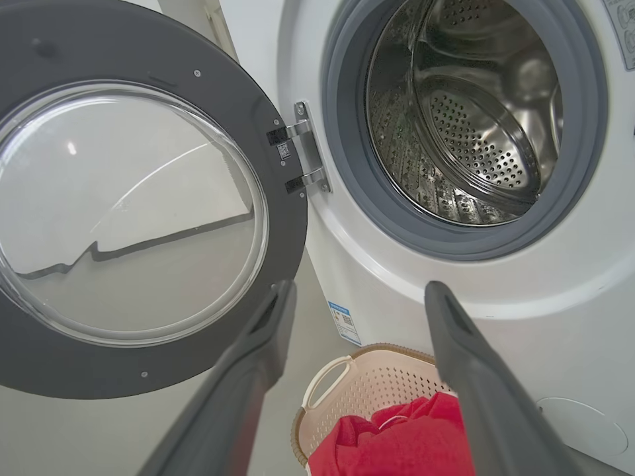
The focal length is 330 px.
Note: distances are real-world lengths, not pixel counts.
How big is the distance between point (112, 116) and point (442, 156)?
0.568 meters

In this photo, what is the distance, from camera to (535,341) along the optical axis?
13.54 inches

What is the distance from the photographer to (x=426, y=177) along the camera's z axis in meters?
0.641

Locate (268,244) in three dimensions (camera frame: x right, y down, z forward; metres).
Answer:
(-0.072, 0.009, 0.494)

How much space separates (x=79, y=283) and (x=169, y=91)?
25.3 centimetres

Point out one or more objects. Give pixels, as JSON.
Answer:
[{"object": "door", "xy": [126, 371]}]

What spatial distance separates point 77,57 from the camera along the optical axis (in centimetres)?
35.4

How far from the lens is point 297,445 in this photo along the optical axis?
1.372ft

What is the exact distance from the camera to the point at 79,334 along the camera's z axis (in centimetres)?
42.7

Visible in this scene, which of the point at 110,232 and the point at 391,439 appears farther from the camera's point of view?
the point at 110,232

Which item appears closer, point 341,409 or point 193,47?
point 193,47

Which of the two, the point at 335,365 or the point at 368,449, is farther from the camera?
the point at 335,365

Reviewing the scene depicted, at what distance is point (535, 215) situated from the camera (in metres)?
0.295

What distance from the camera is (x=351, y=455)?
1.046 ft

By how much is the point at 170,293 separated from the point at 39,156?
212mm

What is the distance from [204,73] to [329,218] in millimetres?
263

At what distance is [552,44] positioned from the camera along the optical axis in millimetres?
223

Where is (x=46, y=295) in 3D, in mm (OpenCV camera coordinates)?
(-316, 67, 399)
